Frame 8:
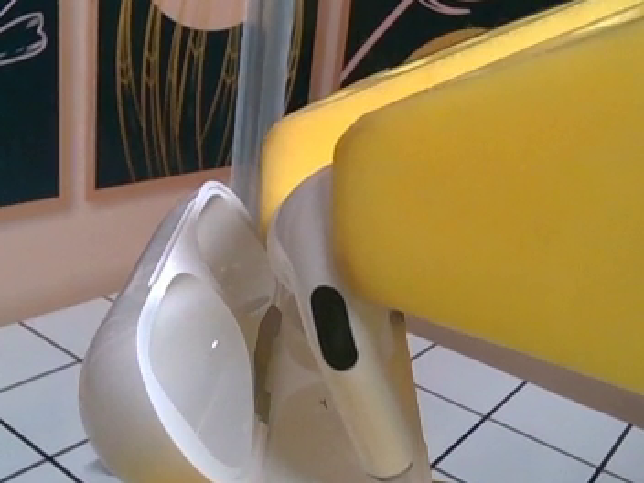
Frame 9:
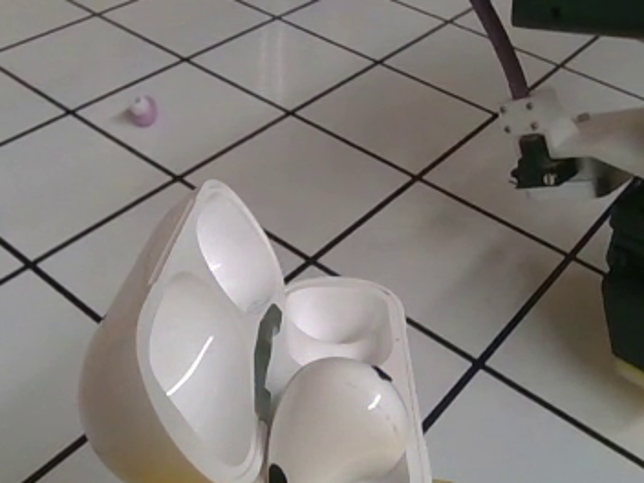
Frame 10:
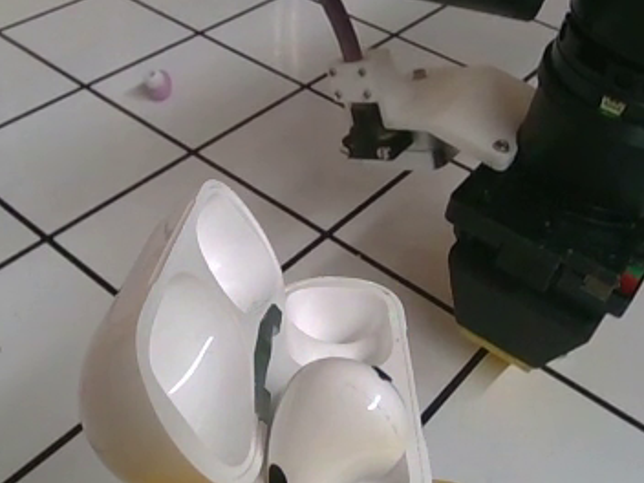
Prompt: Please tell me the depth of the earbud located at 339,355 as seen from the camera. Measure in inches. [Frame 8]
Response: 2.6 inches

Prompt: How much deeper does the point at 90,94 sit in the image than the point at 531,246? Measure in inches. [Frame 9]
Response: 3.1 inches

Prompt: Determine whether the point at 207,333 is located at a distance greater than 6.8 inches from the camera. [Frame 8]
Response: Nope

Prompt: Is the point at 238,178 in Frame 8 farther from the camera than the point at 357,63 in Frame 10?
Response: Yep

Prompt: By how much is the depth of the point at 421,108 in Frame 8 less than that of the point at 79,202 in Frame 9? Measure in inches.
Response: 13.3 inches

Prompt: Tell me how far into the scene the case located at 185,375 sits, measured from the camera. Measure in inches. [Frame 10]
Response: 3.0 inches

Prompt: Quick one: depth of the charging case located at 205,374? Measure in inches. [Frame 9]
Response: 3.2 inches

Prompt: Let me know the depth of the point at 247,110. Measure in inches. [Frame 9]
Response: 18.8 inches

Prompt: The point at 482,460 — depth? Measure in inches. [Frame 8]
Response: 22.4 inches

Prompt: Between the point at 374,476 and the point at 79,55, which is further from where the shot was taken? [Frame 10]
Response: The point at 79,55

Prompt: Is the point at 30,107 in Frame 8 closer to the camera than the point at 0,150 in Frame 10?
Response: Nope

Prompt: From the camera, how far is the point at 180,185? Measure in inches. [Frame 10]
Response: 15.6 inches

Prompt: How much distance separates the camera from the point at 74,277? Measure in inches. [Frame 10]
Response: 13.5 inches

